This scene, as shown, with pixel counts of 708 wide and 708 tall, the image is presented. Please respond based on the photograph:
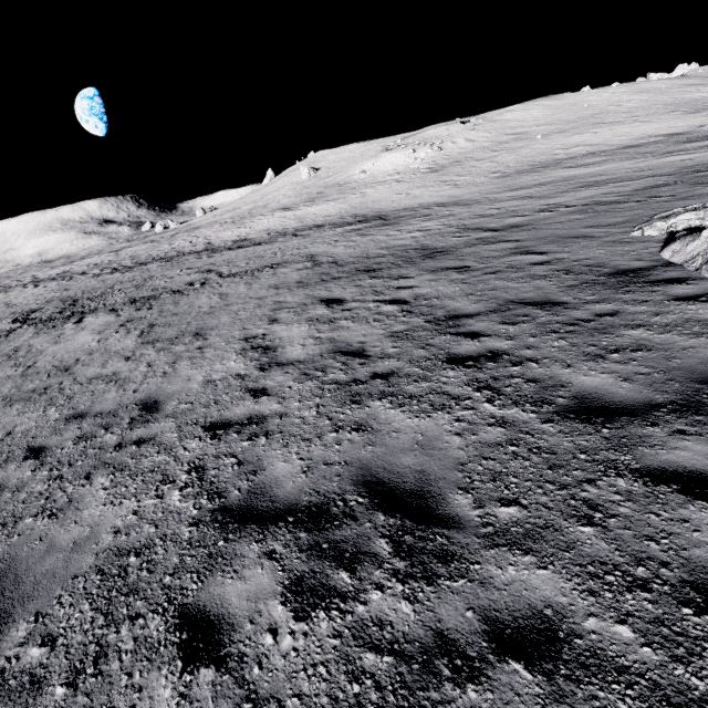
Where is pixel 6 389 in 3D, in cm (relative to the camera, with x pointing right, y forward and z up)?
(-975, 992, -101)

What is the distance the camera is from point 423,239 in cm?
1652

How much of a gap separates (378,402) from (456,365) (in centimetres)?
147

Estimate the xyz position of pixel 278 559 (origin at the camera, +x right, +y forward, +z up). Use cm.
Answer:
(-69, 321, -186)

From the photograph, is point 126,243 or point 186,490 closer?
point 186,490

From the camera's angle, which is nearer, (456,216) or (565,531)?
(565,531)

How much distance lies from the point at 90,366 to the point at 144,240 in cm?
7221

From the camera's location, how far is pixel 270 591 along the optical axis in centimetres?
293

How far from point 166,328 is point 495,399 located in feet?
37.1

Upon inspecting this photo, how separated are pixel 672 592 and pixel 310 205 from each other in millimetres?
48187

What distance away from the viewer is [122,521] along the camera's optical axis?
4.21 meters

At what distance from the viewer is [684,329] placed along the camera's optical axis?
17.1ft

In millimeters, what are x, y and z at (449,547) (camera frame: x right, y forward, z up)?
(786, 2906, -1585)

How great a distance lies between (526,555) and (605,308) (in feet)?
18.3

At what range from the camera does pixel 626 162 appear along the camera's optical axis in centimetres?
2575

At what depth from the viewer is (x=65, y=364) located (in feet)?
35.6

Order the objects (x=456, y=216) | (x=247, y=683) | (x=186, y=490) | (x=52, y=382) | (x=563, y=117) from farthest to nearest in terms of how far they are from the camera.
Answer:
1. (x=563, y=117)
2. (x=456, y=216)
3. (x=52, y=382)
4. (x=186, y=490)
5. (x=247, y=683)

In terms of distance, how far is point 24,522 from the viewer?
4.61 metres

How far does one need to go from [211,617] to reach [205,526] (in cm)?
112

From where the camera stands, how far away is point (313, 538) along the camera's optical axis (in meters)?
3.33

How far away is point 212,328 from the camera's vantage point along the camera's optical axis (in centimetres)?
1101

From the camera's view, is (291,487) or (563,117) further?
(563,117)

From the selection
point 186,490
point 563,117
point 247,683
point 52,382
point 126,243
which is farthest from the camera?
point 126,243
